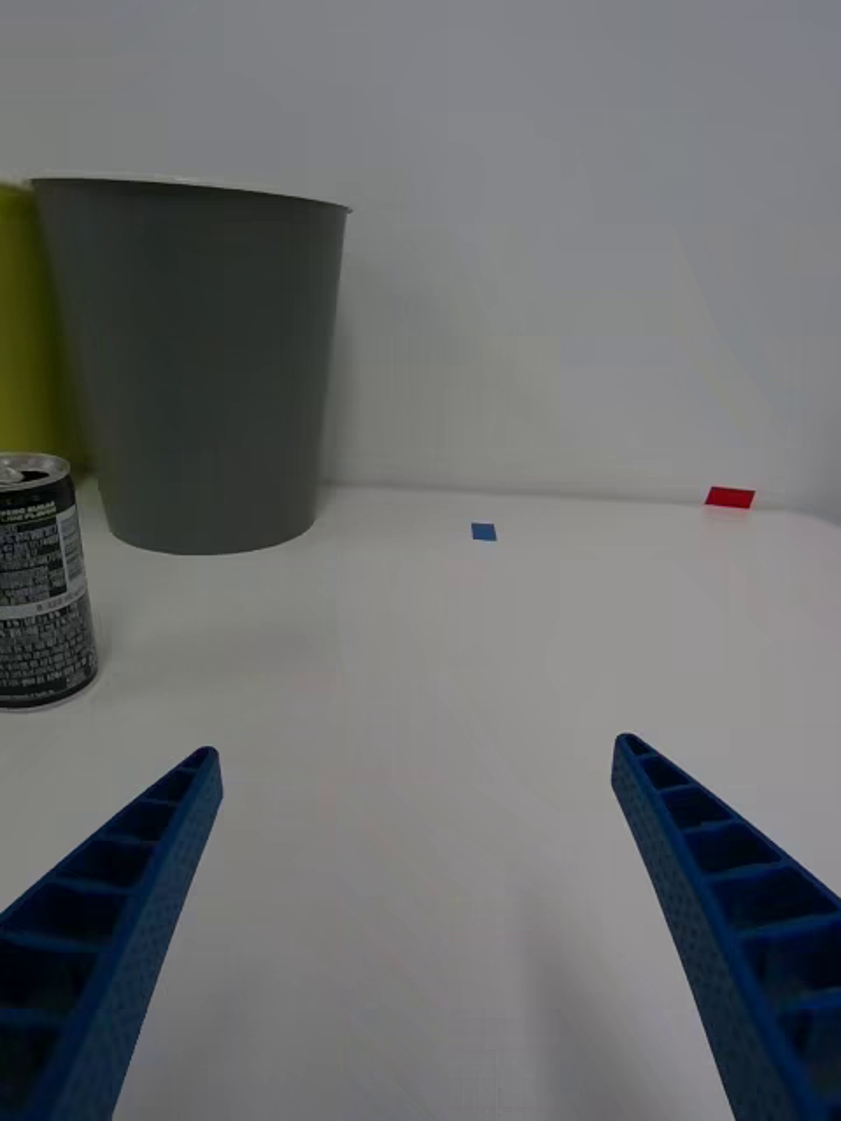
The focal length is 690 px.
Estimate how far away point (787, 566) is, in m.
0.52
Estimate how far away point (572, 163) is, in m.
0.53
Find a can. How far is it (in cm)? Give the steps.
Location: (48, 640)
Endpoints: (49, 456), (49, 703)
Size in pixels = 703 - 456 = 247 px
True size ≈ 10.9 cm
Distance = focal length * true size / size in pixels = 690 * 10.9 / 247 = 30.4 cm
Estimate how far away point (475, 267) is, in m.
0.57
